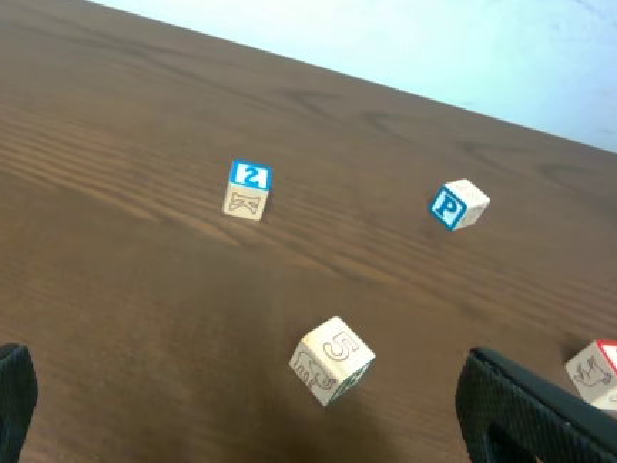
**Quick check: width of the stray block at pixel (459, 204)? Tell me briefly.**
About 39 mm.

